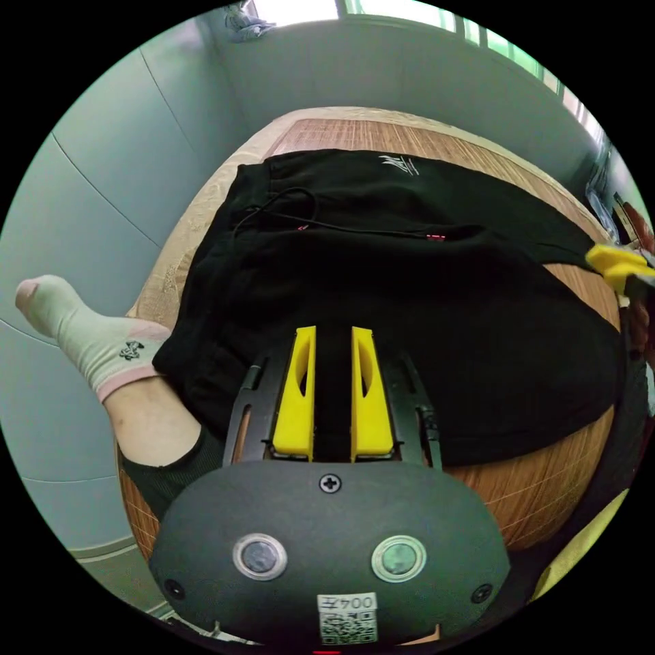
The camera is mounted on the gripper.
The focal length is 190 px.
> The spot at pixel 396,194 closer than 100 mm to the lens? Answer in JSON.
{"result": false}
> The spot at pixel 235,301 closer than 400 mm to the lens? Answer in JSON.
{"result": true}
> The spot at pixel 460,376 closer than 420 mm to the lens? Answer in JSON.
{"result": true}
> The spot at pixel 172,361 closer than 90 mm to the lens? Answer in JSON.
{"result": false}
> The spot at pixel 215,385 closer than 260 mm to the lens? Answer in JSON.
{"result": true}
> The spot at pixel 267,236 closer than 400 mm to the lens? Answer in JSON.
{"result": true}
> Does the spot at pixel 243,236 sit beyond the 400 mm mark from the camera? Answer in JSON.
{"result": false}
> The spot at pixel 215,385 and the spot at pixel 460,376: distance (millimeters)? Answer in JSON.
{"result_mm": 250}
